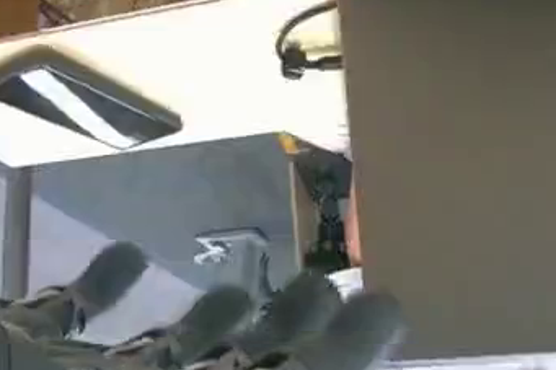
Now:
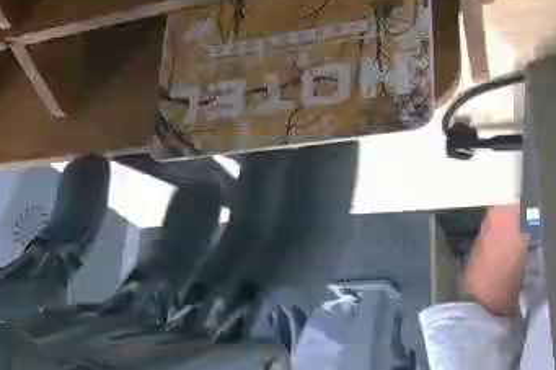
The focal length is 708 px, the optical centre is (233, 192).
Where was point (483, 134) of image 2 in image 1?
[311, 57]
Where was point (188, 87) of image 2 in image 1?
out of view
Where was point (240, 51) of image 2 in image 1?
out of view
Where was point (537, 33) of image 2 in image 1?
out of view
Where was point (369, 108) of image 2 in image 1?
out of view
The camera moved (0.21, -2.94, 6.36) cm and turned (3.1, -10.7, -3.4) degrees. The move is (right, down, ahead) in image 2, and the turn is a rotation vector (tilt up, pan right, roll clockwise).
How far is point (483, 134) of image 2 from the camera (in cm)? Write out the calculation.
In image 1: (311, 57)
Lens distortion: small
Without the rotation = (311, 57) rotated by (-3.1, 10.7, 3.4) degrees = (455, 101)
Disparity in y = 101 − 134 = -33 px
Pixels from centre = 101 − 192 = -91 px
Depth = (focal length × move down − pixels from centre × move ahead) ÷ disparity = (708 × (-2.94) − (-91) × 6.36) ÷ (-33) = (-2081.52 − (-578.76)) ÷ (-33) = -1502.76 ÷ (-33) = 45.5 cm
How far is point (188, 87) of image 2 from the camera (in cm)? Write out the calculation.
In image 1: out of view, so can't triangulate
Estimated depth ≈ 14.1 cm
